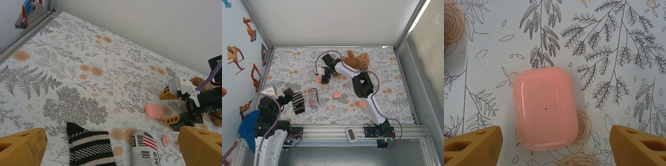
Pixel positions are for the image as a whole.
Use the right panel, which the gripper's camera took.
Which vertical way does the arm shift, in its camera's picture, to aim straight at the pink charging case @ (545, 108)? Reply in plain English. Up.
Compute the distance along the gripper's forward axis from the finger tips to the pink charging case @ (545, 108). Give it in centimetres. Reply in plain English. 0.8cm forward.
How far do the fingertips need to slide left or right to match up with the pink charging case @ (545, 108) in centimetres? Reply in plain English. 0.7cm to the left to line up with the pink charging case @ (545, 108).
